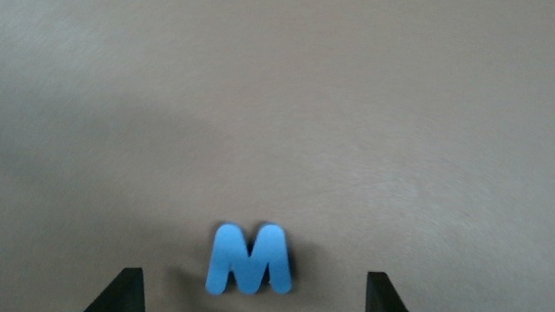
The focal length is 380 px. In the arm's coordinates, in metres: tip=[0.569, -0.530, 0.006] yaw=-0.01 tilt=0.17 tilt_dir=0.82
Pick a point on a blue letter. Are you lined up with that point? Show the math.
Blue letter: pixel (230, 255)
Where the gripper would land: (255, 286)
Offset right in the picture ≈ -0.010 m
Offset up in the picture ≈ 0.014 m
Picture right, in the arm's axes = (cos(yaw), sin(yaw)) = (cos(-0.01), sin(-0.01)) = (1.000, -0.010)
Picture up, in the arm's axes = (-sin(yaw), cos(yaw)) = (0.010, 1.000)
Move = offset right · picture right + offset up · picture up = -0.010 · (1.000, -0.010) + 0.014 · (0.010, 1.000) = (-0.010, 0.014) m
Goal = tip + move = (0.569, -0.530) + (-0.010, 0.014) = (0.559, -0.516) m
Length of the move = √((-0.010)² + 0.014²) = 0.017 m
Lined up (within 0.02 m)? 0.017 < 0.02, so yes
